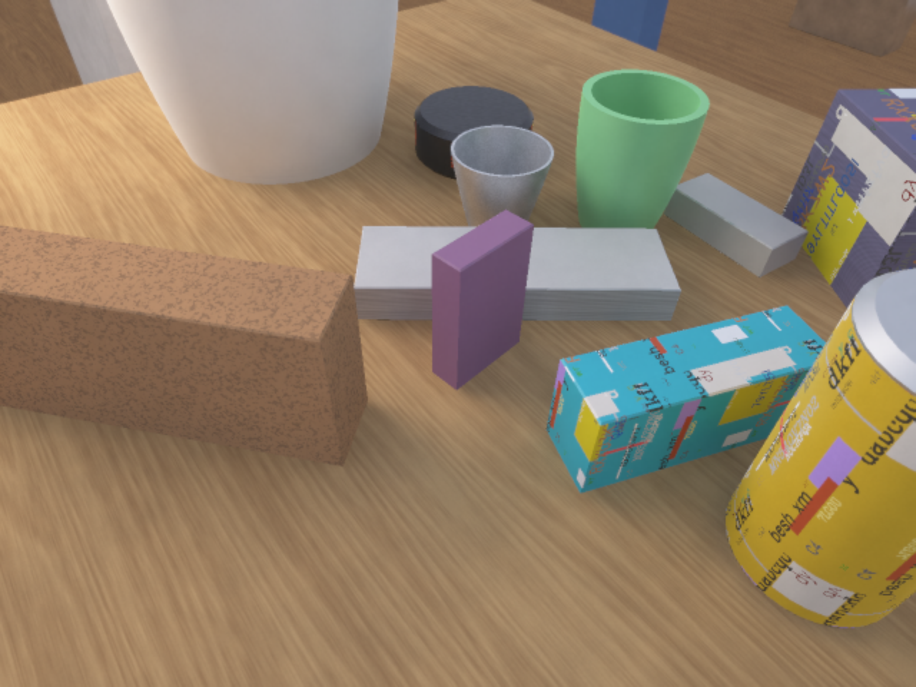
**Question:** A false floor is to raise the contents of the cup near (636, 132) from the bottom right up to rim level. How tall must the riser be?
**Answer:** 8cm

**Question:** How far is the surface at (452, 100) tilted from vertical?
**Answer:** 90°

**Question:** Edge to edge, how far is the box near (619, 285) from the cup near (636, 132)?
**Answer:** 1cm

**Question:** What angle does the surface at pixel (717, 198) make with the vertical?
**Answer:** 90°

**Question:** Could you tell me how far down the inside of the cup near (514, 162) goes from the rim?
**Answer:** 5cm

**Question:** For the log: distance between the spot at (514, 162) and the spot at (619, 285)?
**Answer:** 12cm

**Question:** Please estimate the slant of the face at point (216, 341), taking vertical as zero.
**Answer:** 0°

